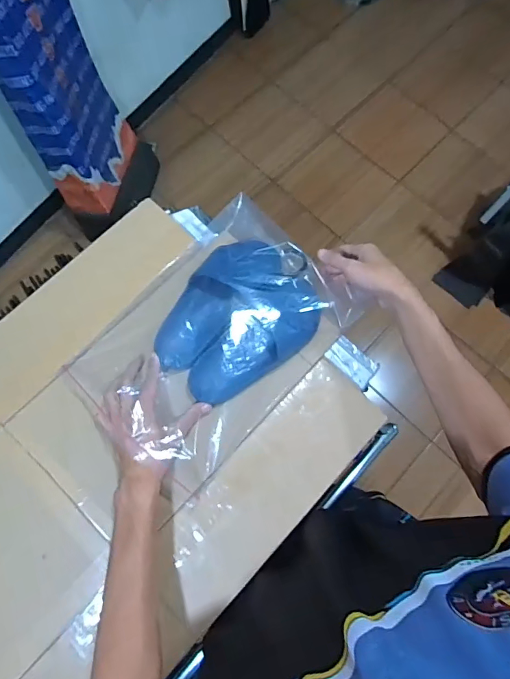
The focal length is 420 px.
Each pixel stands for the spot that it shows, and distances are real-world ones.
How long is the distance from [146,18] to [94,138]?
0.604 m

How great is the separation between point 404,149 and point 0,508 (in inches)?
73.72

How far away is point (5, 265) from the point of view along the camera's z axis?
1696 mm

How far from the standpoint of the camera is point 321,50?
2102 mm

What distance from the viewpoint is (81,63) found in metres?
1.439

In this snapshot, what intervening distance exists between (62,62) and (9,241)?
699 mm

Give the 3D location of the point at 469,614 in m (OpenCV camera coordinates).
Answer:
(0.128, 0.163, 0.250)

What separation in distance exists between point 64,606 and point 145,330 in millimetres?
371

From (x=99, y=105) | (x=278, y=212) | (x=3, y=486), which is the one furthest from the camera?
(x=278, y=212)

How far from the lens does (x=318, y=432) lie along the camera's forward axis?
0.607 meters

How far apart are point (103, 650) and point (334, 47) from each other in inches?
100.58

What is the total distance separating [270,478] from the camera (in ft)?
1.915

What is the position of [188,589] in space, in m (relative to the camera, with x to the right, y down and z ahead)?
(-0.085, 0.319, 0.537)

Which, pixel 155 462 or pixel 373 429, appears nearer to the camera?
pixel 155 462

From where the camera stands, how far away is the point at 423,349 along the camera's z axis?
1.754ft

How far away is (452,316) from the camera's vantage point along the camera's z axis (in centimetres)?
170.9

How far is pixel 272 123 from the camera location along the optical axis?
1.852 meters

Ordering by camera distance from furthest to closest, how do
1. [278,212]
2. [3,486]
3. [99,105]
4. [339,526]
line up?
[278,212] → [99,105] → [3,486] → [339,526]

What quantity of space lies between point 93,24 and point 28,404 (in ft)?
5.023

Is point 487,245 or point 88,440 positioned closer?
point 88,440

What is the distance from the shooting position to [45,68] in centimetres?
122.9

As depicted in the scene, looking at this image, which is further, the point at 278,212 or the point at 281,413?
the point at 278,212

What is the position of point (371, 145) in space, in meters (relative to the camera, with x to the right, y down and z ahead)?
(0.502, -0.839, 1.820)
